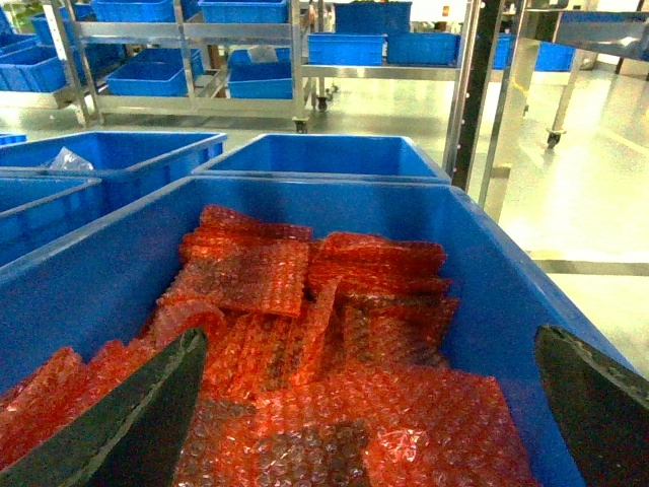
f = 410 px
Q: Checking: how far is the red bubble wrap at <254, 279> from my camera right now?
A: In camera coordinates, the red bubble wrap at <254, 279> has a depth of 0.401 metres.
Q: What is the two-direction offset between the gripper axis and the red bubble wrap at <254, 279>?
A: In gripper coordinates, pointing the fingers straight at the red bubble wrap at <254, 279> calls for a shift of 0.088 metres left and 0.153 metres down.
